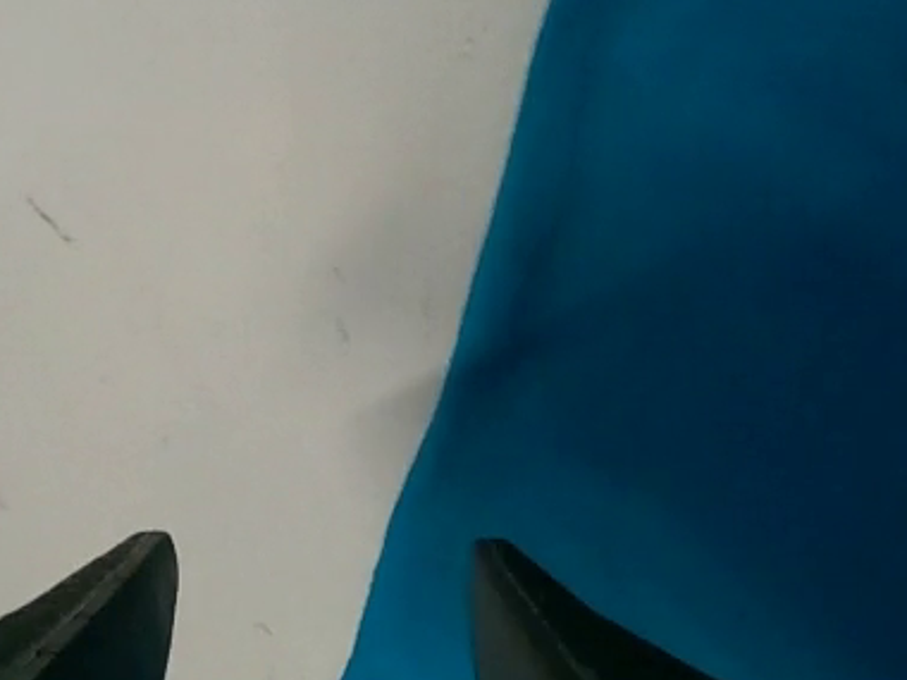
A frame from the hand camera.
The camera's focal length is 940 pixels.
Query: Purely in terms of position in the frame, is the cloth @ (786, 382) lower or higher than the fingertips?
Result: Higher.
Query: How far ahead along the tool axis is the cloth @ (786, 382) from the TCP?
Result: Approximately 1.3 cm.
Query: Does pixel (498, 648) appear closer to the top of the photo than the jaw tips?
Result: No.
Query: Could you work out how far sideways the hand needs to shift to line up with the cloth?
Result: 6.9 cm to the right.
